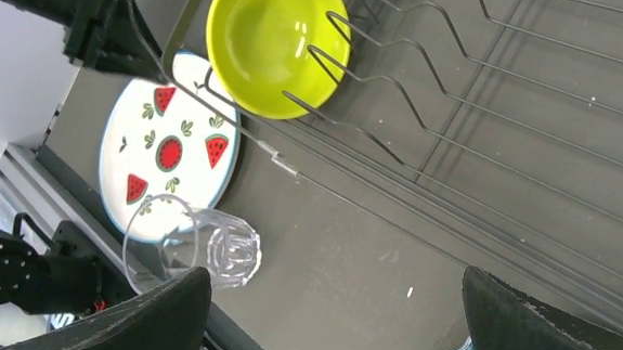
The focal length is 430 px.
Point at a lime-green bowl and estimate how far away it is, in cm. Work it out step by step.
Pixel: (268, 9)
Opposite edges: (207, 44), (338, 31)
Size in pixels = √((338 − 207)² + (44 − 31)²) = 132 px
Real size ≈ 10.1 cm
Distance from the camera = focal length × real size / size in pixels = 430 × 10.1 / 132 = 32.9 cm
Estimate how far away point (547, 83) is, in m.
0.30
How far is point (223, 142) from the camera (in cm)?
42.3
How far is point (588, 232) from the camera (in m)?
0.28
